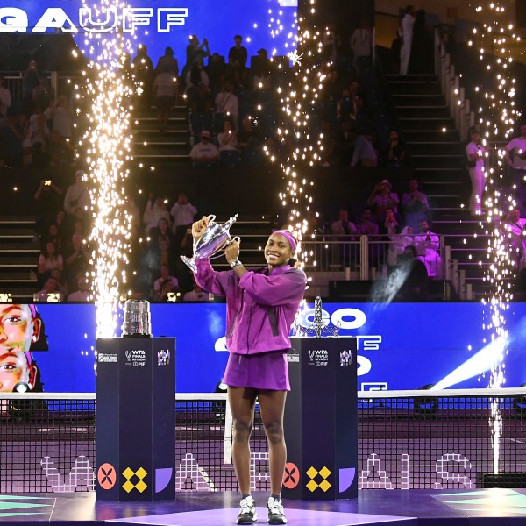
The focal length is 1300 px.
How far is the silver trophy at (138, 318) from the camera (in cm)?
905.5
